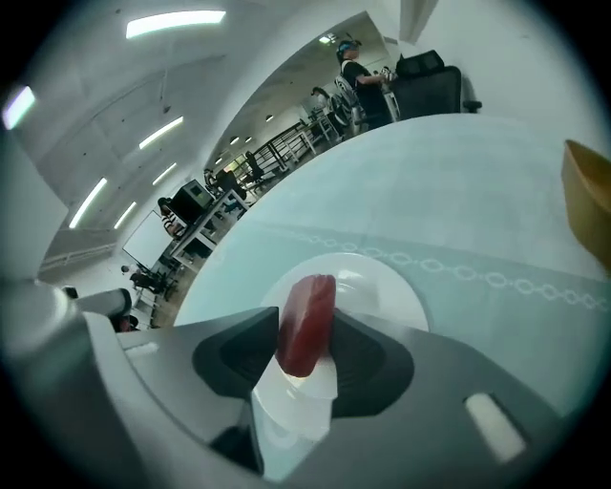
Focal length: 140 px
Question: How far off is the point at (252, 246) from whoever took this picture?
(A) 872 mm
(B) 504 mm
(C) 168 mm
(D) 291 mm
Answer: D

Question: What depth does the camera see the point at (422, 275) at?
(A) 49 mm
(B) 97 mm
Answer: B

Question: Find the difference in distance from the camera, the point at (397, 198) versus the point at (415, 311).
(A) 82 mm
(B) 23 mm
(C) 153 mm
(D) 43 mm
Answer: A

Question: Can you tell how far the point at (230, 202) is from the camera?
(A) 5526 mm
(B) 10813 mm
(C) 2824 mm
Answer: C

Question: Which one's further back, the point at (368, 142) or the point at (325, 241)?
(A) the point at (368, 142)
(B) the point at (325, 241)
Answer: A

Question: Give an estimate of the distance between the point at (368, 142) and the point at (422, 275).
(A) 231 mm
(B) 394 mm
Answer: B

